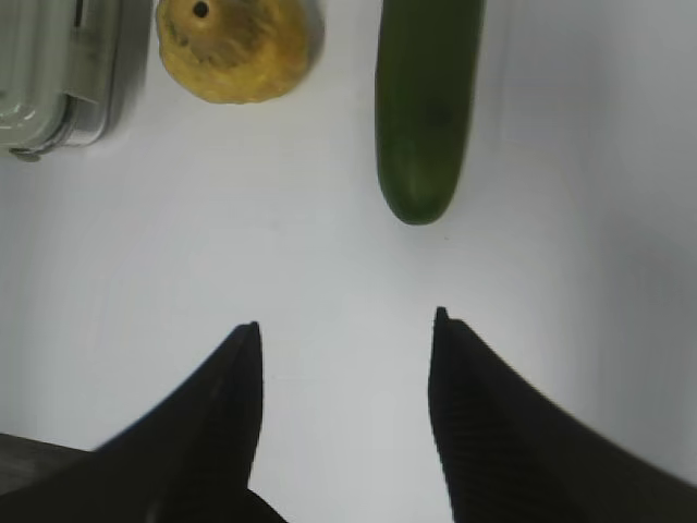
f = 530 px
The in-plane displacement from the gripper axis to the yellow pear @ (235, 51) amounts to 4.5 cm to the left and 5.2 cm up.
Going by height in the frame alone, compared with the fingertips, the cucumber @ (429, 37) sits higher.
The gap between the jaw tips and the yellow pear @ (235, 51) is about 16.5 cm.
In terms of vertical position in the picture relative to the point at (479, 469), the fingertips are further up.
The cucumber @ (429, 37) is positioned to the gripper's right.
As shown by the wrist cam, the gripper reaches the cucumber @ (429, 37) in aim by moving up.
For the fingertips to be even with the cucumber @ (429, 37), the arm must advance 15.5 cm.
